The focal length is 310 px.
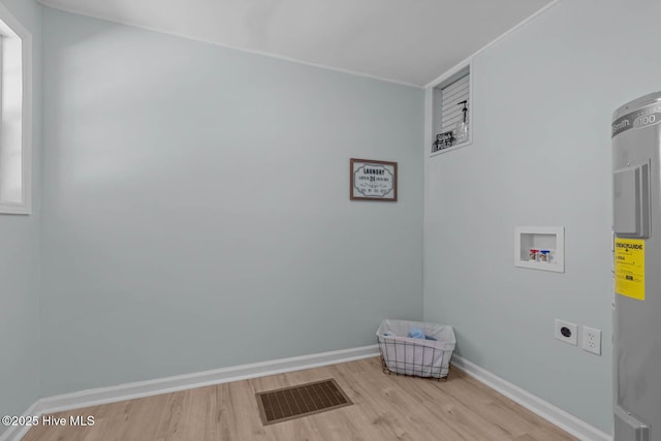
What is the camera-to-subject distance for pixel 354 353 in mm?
2457

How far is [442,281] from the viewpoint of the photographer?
2.51 metres

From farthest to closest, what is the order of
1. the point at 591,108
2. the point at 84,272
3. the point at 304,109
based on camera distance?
the point at 304,109, the point at 84,272, the point at 591,108

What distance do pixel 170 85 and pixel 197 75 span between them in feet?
0.60

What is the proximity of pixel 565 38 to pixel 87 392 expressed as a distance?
333 centimetres

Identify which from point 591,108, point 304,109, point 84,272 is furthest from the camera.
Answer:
point 304,109

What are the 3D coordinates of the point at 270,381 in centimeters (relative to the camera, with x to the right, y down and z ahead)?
(-41, 110, 212)

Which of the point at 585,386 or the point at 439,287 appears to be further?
the point at 439,287

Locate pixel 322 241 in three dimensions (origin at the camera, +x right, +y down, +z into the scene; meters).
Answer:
(-0.06, 0.16, 2.39)

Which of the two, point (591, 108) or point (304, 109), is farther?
point (304, 109)

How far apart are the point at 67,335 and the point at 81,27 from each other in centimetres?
180

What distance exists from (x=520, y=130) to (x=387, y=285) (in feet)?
4.77

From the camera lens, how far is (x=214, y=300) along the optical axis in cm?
209

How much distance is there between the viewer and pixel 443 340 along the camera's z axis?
2357 millimetres

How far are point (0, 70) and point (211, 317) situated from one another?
1720 mm

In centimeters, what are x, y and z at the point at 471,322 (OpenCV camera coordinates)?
(101, 73, 223)

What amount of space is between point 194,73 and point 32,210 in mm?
1219

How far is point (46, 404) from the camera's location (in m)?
1.75

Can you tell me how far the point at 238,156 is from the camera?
2158 millimetres

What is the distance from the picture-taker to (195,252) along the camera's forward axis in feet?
6.73

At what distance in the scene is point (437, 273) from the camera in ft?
8.41

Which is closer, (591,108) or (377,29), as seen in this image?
(591,108)

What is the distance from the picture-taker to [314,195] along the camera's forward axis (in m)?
2.37
